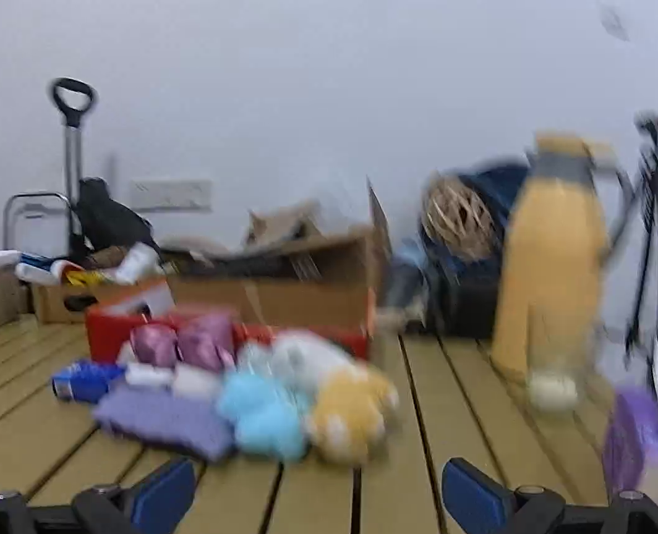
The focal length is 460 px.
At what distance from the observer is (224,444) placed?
316 mm

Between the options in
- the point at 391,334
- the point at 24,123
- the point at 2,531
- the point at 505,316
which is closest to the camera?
the point at 2,531

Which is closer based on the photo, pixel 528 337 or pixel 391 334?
pixel 528 337

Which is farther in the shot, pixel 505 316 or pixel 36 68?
pixel 36 68

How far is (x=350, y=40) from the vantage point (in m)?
1.14

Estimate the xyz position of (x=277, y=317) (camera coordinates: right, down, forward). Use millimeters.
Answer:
(-76, 74, 675)

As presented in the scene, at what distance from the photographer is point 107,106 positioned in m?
1.20

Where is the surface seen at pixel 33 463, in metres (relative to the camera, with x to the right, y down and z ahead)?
(-0.236, 0.143, 0.283)

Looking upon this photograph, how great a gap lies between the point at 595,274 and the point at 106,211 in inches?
40.25

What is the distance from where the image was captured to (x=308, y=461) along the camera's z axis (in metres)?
0.33

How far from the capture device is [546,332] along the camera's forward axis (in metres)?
0.42

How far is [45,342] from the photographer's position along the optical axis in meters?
0.57

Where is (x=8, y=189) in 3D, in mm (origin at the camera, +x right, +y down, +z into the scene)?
(-1051, -314, 1251)

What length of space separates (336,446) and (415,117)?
1022mm

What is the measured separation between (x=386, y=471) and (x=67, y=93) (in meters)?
1.31

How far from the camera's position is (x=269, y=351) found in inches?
16.28

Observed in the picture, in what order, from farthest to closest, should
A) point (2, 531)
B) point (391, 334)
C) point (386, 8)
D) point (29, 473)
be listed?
point (386, 8) > point (391, 334) > point (29, 473) > point (2, 531)

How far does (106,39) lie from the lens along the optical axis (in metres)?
1.17

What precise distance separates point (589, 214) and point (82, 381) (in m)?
0.58

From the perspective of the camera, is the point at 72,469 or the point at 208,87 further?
the point at 208,87

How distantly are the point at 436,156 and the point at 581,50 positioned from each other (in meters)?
0.58

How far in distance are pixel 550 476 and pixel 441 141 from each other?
98.9 cm

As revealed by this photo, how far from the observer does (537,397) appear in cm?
42.4
